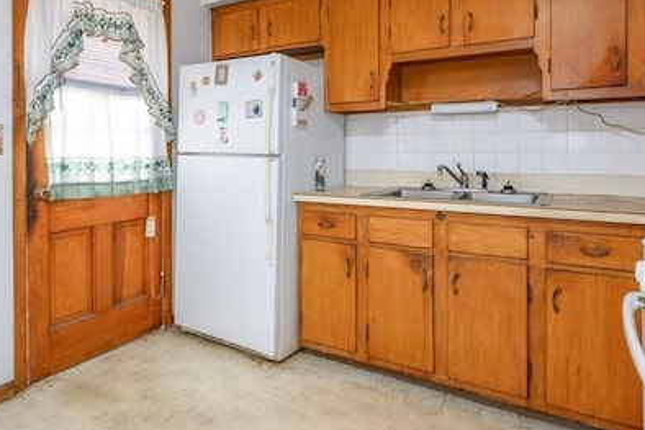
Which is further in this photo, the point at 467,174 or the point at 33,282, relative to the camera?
the point at 467,174

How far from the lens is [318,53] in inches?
118

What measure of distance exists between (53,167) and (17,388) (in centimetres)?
106

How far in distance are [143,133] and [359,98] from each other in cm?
130

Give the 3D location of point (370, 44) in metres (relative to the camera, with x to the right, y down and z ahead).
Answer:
(0.28, -0.99, 2.59)

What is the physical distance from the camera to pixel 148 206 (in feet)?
9.21

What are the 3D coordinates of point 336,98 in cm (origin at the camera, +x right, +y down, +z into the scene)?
(8, -71, 272)

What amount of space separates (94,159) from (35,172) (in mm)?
295

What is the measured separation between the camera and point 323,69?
287 cm

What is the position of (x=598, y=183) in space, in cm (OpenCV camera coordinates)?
(140, -17, 244)

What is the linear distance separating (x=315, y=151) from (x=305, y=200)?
1.18 feet

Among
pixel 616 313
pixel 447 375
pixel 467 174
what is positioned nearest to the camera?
pixel 616 313

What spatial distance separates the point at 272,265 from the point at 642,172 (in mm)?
1914

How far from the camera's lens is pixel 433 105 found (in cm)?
261

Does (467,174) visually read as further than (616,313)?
Yes

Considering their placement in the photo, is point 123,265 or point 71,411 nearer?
point 71,411

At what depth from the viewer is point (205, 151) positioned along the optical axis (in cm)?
270

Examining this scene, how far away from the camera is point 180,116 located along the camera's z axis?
2.79 meters

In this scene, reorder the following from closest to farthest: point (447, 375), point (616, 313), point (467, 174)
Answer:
point (616, 313), point (447, 375), point (467, 174)

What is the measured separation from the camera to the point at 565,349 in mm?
2058

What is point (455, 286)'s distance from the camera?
7.34 ft

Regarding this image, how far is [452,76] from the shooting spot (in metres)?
2.70

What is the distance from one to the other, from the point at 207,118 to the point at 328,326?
4.55 feet
